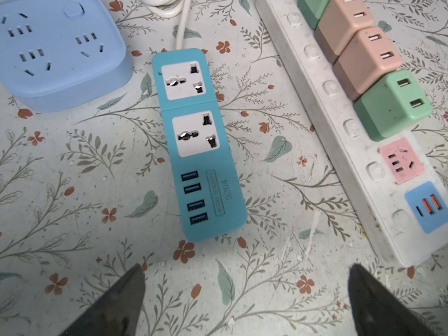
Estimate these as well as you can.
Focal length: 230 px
In a Ken Burns effect going from the white power strip at (401, 243) to the teal power strip at (210, 196), does the view drift right or left?
=> Left.
If the white power strip at (401, 243) were pushed toward the right edge of the photo, would it get horizontally farther from the teal power strip at (210, 196)?
=> Yes.
